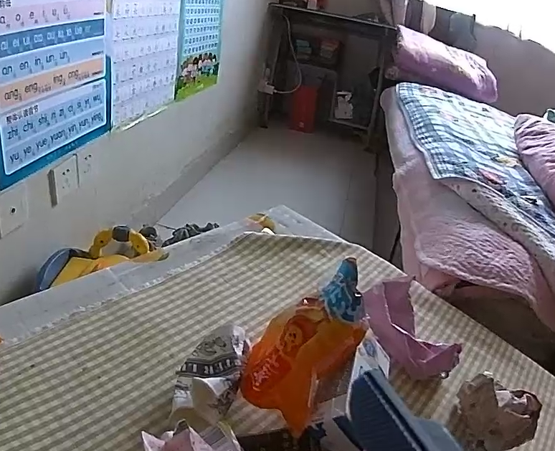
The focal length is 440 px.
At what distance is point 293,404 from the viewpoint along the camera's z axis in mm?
317

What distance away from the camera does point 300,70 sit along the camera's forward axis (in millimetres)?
2530

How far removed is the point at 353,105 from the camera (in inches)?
99.22

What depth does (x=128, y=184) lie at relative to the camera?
3.936 feet

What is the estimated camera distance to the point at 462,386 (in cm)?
37.9

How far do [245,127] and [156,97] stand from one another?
1.086m

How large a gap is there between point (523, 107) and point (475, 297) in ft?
8.377

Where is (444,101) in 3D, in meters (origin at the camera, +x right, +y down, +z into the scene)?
(0.743, -0.527, 1.762)

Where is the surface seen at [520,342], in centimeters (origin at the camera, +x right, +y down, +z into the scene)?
(36.4, 15.7, 55.7)

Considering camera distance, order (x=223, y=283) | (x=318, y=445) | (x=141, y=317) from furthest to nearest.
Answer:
(x=223, y=283) → (x=141, y=317) → (x=318, y=445)

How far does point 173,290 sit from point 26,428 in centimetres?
22.3

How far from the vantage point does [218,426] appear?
301mm

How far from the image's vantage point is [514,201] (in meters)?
0.816

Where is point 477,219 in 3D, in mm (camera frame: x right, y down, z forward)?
(330, -14, 671)

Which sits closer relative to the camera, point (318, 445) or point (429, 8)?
point (318, 445)

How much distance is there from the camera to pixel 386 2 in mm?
2340

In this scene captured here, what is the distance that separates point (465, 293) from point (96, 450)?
1.607ft

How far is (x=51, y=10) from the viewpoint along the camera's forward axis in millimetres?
688

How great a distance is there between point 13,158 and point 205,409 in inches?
25.52

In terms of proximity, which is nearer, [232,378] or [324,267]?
[232,378]

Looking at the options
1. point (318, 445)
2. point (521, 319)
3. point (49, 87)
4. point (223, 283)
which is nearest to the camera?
point (318, 445)

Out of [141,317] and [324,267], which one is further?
[324,267]

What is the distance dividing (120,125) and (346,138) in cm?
180.1
